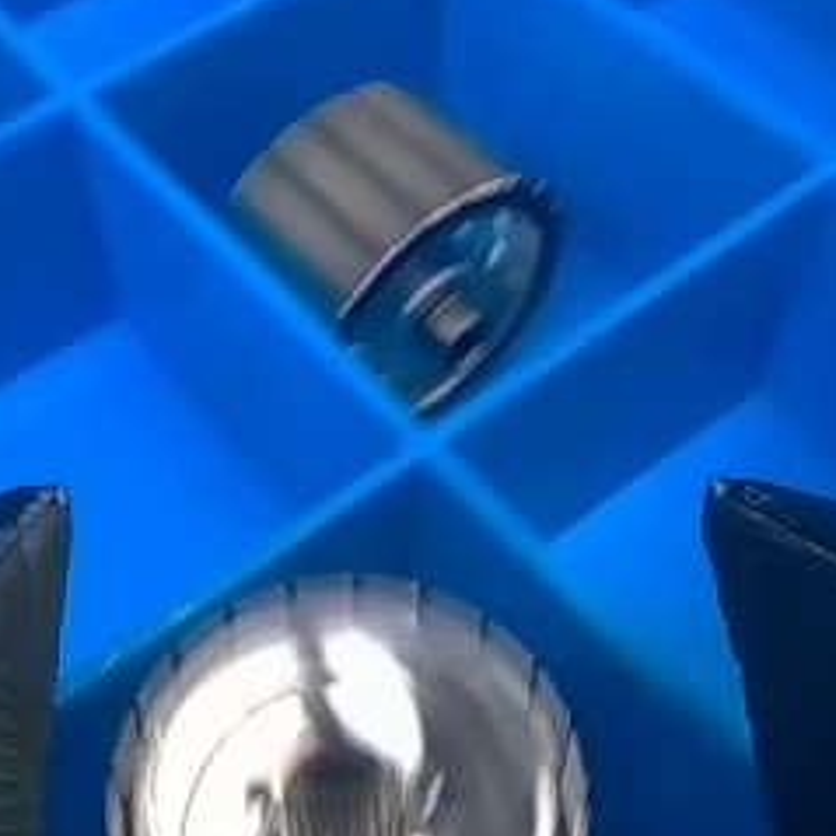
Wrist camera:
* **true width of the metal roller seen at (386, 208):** 22mm
